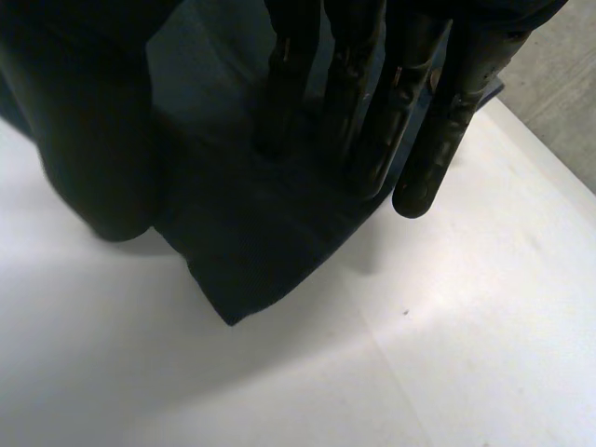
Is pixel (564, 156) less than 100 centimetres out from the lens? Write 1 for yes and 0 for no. 1
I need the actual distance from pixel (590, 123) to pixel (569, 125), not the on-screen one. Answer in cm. 2.5 centimetres
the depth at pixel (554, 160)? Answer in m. 0.517 metres
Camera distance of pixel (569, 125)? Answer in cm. 52.9 centimetres
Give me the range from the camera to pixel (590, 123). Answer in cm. 51.0 centimetres
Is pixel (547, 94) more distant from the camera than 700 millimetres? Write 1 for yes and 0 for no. 0
